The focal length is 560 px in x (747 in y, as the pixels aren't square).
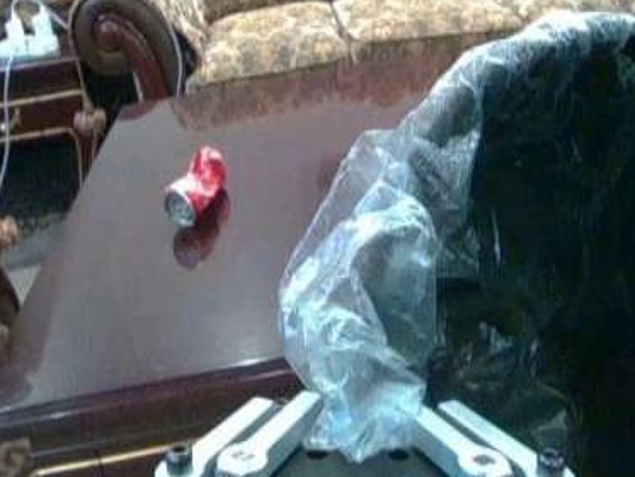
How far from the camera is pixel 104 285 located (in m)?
0.766

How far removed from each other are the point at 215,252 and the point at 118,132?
520mm

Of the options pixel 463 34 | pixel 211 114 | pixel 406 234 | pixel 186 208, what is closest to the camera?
pixel 406 234

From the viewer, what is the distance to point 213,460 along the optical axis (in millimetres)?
131

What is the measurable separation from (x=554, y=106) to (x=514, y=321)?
65mm

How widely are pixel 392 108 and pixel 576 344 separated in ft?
2.973

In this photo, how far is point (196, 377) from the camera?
61.9 cm

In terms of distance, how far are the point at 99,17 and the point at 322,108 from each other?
2.803 ft

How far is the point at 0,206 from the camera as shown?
5.922 feet

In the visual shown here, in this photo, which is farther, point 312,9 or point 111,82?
point 312,9

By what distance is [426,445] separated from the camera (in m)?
0.133

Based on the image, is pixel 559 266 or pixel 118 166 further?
pixel 118 166

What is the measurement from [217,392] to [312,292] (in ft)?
1.615

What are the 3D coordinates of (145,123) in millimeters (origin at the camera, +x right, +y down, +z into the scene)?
(-378, -191, 1205)

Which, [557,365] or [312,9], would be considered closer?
[557,365]

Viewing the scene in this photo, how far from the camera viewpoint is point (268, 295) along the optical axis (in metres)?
0.704

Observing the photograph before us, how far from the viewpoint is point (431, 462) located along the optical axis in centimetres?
13.3

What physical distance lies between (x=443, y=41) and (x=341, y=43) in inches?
12.45

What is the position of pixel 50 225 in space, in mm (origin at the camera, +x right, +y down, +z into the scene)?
(-955, -36, 1965)

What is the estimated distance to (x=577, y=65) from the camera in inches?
7.51

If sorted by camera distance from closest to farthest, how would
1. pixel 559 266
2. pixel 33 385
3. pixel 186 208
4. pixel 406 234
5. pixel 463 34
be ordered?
1. pixel 406 234
2. pixel 559 266
3. pixel 33 385
4. pixel 186 208
5. pixel 463 34

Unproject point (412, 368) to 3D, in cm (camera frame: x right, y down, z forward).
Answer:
(2.5, 2.5, 14.4)

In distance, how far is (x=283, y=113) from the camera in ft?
3.779
